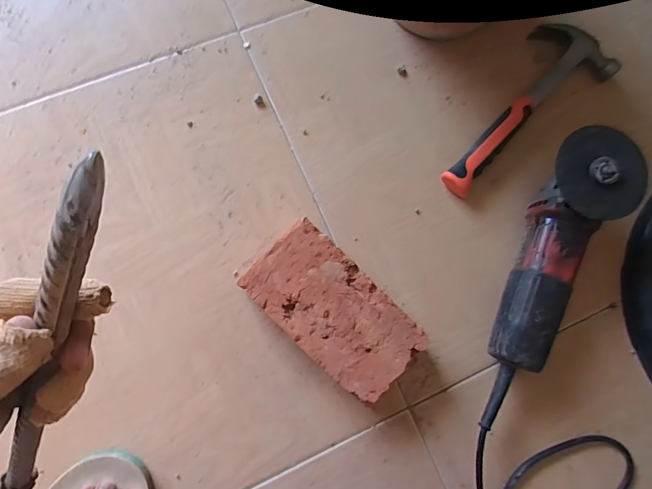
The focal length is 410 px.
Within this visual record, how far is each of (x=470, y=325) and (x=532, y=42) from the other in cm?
37.2

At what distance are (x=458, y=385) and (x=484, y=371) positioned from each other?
0.109 ft

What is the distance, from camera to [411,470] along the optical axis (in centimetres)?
44.6

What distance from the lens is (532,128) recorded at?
0.51 m

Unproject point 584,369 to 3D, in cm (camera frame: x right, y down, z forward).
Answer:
(30.3, 14.7, 47.8)

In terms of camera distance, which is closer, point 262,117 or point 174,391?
point 174,391

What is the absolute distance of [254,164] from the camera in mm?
485

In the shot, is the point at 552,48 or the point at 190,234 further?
the point at 552,48

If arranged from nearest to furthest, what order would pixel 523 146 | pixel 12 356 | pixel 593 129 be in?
pixel 12 356 → pixel 593 129 → pixel 523 146

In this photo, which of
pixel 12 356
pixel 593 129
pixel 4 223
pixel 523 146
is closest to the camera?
pixel 12 356

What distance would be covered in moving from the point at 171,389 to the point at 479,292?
0.36 m

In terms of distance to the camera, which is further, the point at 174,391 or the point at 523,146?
the point at 523,146

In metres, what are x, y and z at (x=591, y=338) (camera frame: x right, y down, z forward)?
(0.312, 0.111, 0.479)

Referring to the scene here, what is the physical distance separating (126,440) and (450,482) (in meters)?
0.36

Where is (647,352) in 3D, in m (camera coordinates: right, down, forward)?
(0.377, 0.127, 0.479)

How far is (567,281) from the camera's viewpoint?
42.5 centimetres

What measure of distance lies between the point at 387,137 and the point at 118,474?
472mm

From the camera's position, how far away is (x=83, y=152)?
47.7 cm

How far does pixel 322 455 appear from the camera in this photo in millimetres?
447

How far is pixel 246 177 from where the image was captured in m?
0.48

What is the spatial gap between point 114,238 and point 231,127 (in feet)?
0.61

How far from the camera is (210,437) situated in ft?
1.45

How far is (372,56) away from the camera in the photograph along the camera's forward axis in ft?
1.69
